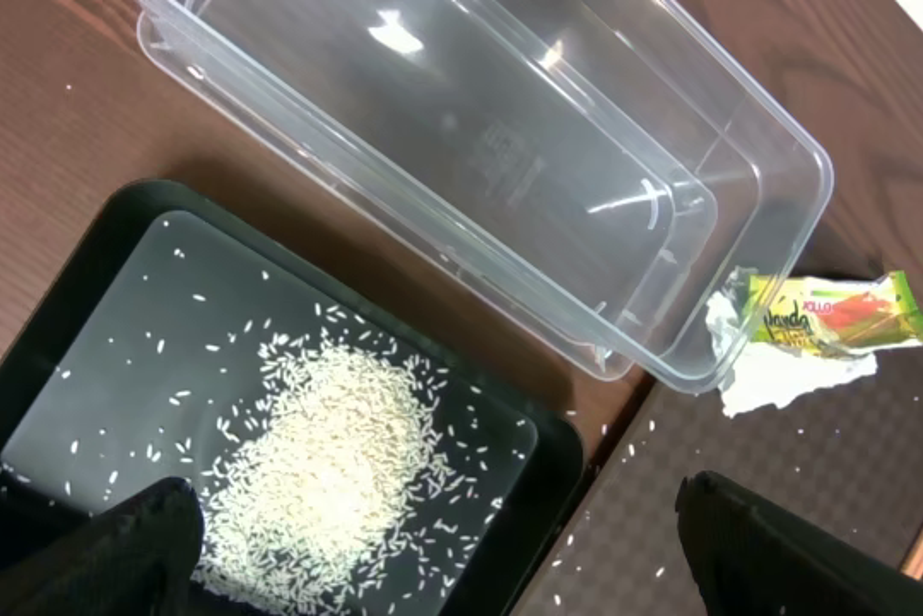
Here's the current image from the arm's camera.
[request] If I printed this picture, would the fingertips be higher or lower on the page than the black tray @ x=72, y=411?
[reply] lower
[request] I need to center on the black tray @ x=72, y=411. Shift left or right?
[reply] left
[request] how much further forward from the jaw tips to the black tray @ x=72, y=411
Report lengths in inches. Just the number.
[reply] 6.0
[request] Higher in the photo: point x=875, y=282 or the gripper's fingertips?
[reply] point x=875, y=282
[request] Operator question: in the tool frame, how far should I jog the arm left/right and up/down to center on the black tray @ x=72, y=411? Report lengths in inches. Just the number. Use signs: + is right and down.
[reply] -7.1, 3.7
